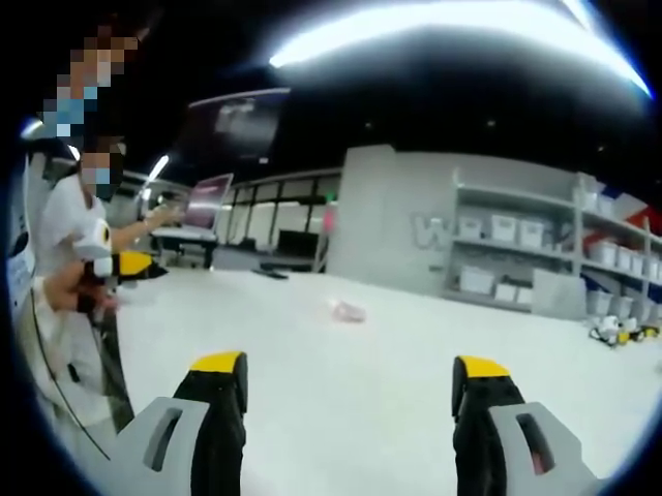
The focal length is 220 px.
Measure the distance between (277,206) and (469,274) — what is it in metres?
4.107

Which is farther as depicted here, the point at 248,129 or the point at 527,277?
the point at 527,277

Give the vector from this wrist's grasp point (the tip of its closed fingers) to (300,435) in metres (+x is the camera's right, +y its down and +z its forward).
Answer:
(-0.047, 0.088, 0.004)

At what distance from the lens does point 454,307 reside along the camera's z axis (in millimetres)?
868

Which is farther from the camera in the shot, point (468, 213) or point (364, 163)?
point (364, 163)

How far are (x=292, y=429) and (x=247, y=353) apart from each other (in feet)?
0.461

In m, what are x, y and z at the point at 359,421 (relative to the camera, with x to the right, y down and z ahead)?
(0.013, 0.152, 0.163)

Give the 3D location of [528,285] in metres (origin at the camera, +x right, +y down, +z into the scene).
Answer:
(2.337, 0.349, 2.063)

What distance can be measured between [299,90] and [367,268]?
264.8 centimetres

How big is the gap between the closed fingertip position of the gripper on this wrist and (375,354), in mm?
224

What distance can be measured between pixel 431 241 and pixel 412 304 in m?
2.163

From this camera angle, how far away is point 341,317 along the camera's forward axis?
19.29 inches

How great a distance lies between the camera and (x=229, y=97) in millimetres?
681

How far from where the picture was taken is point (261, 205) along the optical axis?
488.0 cm

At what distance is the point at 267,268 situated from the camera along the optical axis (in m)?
2.452

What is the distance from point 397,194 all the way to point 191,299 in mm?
2989

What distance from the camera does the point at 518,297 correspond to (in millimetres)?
1771

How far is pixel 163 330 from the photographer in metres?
0.221

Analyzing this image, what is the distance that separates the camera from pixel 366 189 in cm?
311.6

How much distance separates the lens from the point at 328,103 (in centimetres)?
248.1

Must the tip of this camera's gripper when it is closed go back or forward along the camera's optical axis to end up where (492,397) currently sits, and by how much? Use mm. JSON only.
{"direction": "back", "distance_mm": 69}

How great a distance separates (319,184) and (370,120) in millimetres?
1994

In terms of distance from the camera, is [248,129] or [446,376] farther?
[248,129]

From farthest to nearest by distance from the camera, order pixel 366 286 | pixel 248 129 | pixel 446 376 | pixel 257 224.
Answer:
pixel 257 224, pixel 366 286, pixel 248 129, pixel 446 376

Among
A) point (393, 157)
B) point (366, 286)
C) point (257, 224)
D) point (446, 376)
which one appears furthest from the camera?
point (257, 224)

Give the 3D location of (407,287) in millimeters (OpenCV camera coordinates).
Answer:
(824, 391, 2821)

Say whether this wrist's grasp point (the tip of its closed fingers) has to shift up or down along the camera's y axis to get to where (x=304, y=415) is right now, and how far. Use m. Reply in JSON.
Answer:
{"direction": "down", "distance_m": 0.088}
